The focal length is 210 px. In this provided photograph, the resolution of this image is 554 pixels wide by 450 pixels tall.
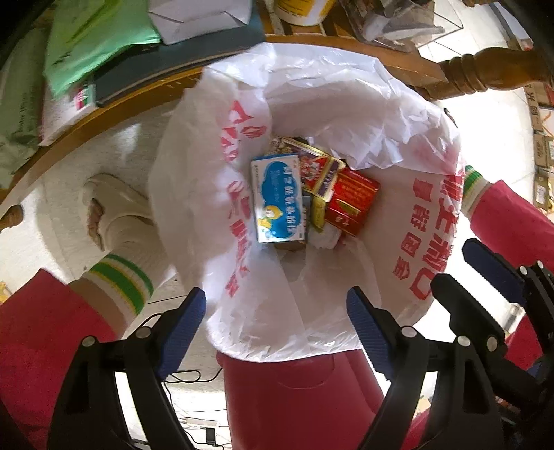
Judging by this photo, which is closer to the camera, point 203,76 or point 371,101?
point 203,76

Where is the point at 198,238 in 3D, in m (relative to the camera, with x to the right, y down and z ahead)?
(-0.044, 0.003, 0.116)

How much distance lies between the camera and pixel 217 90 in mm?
93

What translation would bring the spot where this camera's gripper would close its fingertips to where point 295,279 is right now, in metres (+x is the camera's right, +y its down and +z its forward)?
(0.023, 0.020, 0.113)

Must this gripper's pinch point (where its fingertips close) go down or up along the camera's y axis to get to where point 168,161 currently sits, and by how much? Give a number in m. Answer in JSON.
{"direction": "up", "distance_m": 0.071}

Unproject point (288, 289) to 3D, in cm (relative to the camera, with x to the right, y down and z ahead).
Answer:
(1.4, 6.1, 22.0)

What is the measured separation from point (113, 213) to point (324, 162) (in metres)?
0.297

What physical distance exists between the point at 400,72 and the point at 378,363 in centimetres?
26.9

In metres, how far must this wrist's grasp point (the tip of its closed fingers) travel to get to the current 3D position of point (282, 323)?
0.067

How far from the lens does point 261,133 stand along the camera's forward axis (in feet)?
0.619

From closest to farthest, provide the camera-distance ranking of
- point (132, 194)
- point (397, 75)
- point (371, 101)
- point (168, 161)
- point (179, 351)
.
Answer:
point (179, 351) → point (168, 161) → point (371, 101) → point (397, 75) → point (132, 194)

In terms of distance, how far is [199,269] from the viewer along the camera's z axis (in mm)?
120

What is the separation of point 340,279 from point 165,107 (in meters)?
0.365

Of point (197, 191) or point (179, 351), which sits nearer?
point (179, 351)

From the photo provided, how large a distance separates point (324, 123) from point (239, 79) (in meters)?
0.116

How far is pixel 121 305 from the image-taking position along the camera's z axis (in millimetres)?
162

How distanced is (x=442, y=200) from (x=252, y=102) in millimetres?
186

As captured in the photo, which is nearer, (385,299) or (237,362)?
(385,299)

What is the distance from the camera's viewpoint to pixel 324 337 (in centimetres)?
16.7

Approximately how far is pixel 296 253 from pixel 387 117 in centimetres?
21.6

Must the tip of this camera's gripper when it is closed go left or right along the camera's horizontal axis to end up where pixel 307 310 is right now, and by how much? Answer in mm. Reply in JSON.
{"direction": "right", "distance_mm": 31}

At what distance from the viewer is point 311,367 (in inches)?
11.02

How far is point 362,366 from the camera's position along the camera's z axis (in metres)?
0.283

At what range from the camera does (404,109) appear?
118 mm

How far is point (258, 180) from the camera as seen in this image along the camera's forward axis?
25.8 cm

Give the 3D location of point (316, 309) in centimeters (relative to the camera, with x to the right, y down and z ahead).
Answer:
(4.1, 7.6, 19.9)

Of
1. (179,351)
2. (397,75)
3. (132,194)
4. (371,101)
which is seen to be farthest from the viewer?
(132,194)
